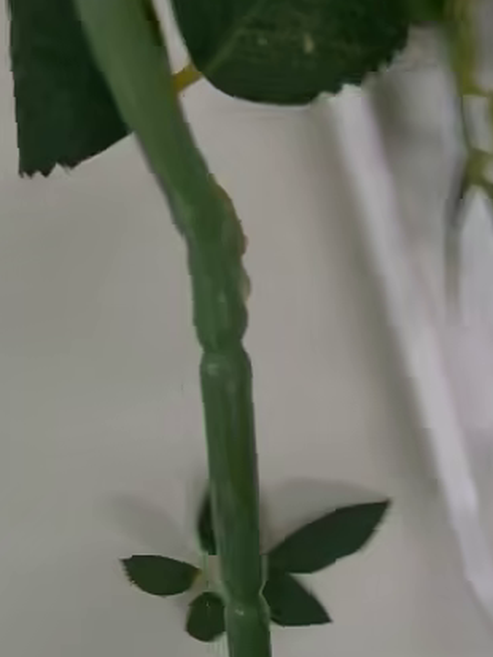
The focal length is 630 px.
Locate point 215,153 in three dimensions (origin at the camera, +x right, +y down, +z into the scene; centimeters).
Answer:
(-1.5, -8.2, 30.4)

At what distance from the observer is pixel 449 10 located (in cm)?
25.1

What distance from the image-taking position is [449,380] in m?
0.29

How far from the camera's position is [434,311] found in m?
0.29

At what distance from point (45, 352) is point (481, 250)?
0.781 ft

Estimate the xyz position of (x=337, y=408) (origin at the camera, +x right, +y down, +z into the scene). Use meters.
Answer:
(0.047, 0.041, 0.317)

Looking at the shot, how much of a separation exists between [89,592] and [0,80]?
30.6cm

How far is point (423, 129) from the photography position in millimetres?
272

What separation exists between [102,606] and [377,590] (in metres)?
0.18

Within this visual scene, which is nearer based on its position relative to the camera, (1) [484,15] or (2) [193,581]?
(1) [484,15]

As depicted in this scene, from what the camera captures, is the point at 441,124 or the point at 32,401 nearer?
the point at 441,124

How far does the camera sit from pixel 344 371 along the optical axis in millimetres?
312

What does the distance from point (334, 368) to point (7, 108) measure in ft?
0.70

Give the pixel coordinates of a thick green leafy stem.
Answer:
(220, 347)

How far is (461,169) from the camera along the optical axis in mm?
271

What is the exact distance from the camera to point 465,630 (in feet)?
1.07

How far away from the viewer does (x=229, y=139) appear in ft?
0.99
